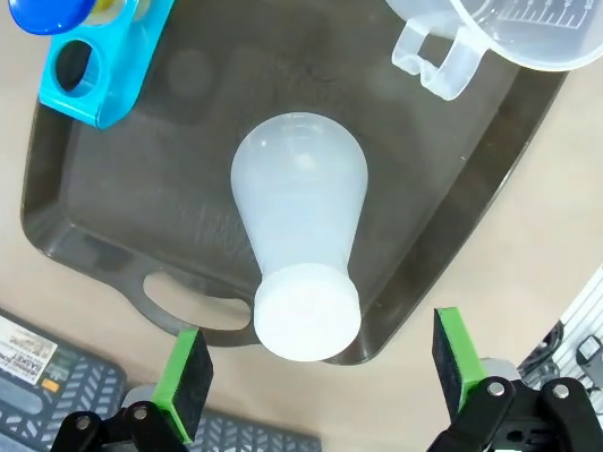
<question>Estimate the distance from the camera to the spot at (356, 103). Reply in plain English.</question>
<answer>The spot at (356, 103) is at a depth of 24.1 cm.</answer>
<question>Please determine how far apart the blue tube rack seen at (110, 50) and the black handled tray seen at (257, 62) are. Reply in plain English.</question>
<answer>The straight-line distance between the blue tube rack seen at (110, 50) and the black handled tray seen at (257, 62) is 8.8 cm.</answer>
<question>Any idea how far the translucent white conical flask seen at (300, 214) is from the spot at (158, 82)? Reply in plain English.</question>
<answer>The 3D distance between the translucent white conical flask seen at (300, 214) and the spot at (158, 82) comes to 13.2 cm.</answer>
